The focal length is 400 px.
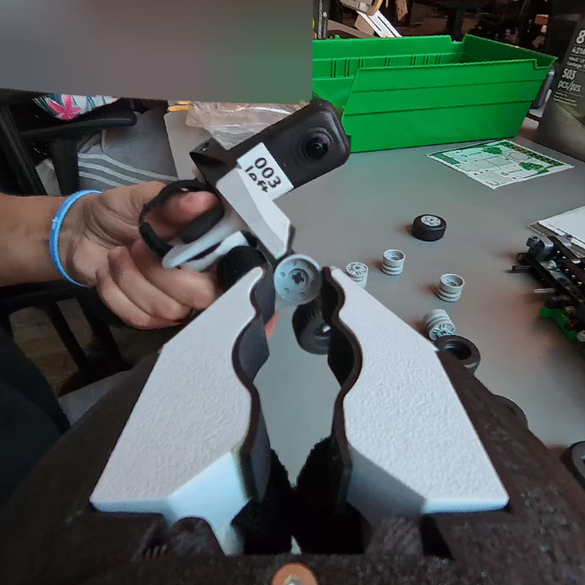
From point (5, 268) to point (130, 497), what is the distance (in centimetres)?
33.3

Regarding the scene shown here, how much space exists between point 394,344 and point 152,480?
60 mm

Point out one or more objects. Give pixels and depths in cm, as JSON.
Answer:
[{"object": "grey wheel hub", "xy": [297, 277], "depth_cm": 14.7}, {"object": "green bin", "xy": [433, 92], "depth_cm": 51.7}, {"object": "grey table", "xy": [554, 387], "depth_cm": 24.1}]

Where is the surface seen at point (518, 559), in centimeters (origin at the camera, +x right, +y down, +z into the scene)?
(3.2, 3.8, 5.3)

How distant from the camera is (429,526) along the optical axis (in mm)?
59

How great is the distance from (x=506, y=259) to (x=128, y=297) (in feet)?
1.024

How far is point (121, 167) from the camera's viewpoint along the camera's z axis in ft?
3.125

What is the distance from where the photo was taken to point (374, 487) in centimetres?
6.6

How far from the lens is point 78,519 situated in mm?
60

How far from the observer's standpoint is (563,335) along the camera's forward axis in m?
0.277

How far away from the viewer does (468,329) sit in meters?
0.283

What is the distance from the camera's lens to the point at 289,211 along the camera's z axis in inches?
16.68

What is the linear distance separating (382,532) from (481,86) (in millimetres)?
606

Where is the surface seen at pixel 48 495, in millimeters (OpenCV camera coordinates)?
(-39, 33, 64)

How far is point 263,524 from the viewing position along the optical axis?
0.176m
